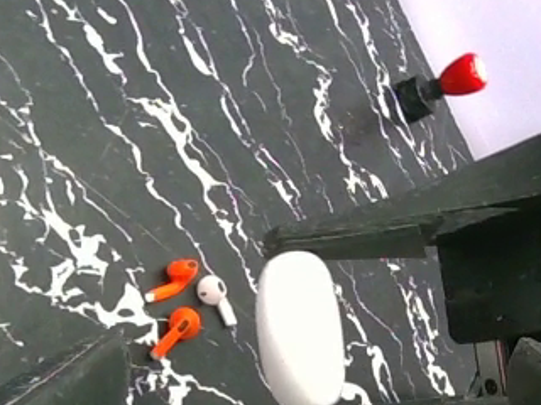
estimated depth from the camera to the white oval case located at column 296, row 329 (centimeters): 17.9
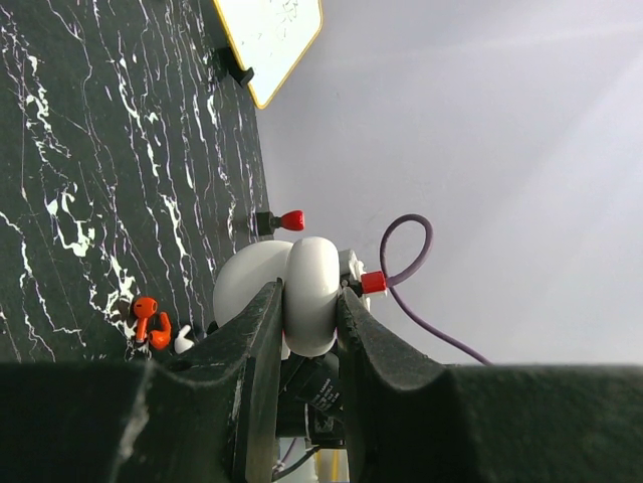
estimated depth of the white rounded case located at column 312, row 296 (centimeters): 13.6
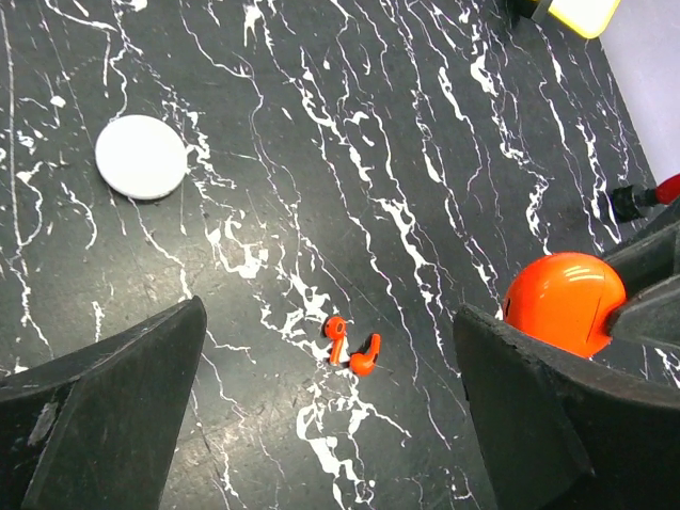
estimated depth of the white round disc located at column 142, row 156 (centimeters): 24.0
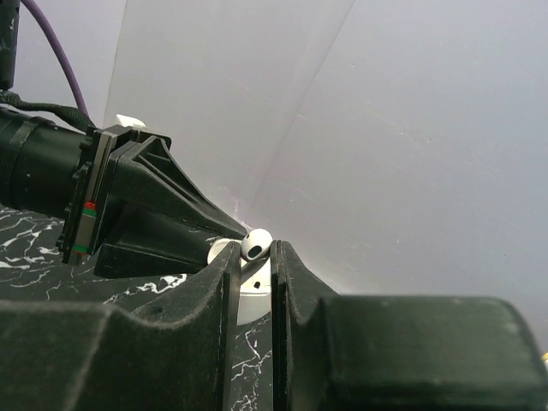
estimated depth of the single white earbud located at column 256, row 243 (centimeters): 14.7
